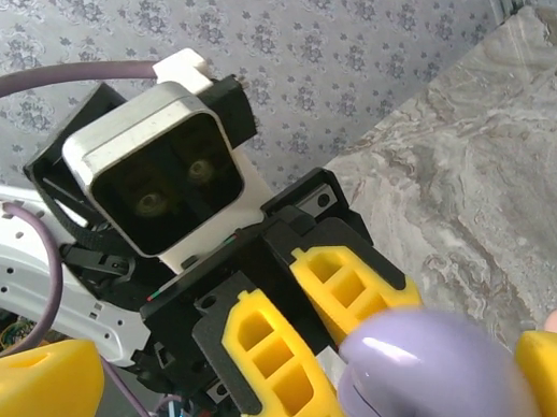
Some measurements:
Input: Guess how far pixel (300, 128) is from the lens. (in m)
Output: about 0.782m
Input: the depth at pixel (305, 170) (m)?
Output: about 0.834m
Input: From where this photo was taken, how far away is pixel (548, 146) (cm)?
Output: about 50.3cm
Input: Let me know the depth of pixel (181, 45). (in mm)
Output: about 652mm
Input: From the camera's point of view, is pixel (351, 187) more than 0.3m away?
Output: yes
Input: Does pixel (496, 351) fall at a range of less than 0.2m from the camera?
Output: yes
